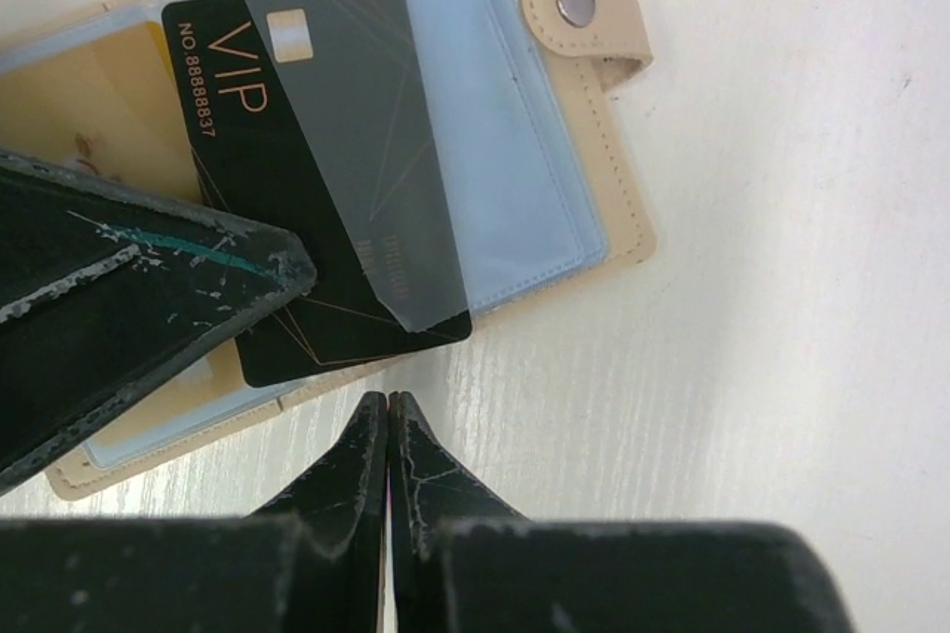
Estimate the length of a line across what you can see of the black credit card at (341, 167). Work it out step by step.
Actual size ≈ 5.2 cm
Edges: (206, 197), (434, 148)
Size in pixels = √((434 - 206)² + (197 - 148)²) = 233 px
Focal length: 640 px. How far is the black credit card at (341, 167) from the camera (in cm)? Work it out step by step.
Distance from the camera = focal length × actual size / size in pixels = 640 × 5.2 / 233 = 14.3 cm
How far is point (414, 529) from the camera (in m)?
0.07
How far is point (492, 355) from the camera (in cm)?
16.1
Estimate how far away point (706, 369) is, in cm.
16.5
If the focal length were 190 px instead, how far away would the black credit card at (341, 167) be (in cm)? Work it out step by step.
Distance from the camera = focal length × actual size / size in pixels = 190 × 5.2 / 233 = 4.2 cm
